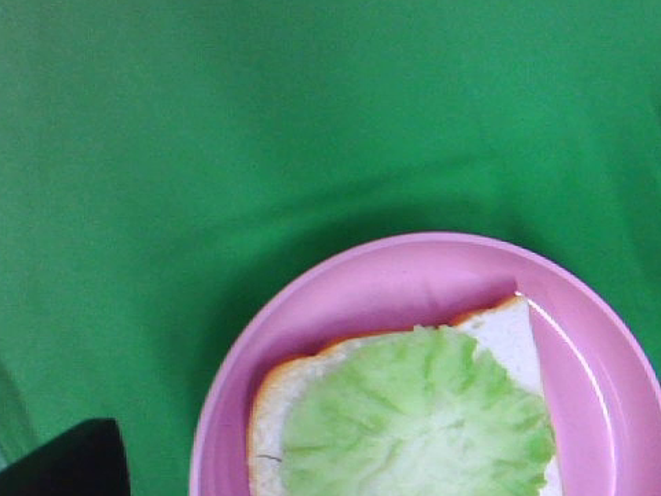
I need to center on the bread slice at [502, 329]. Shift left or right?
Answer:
Should be right.
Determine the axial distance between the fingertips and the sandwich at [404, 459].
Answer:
Something like 13.8 centimeters.
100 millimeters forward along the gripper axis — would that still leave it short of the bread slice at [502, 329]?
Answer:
Yes.
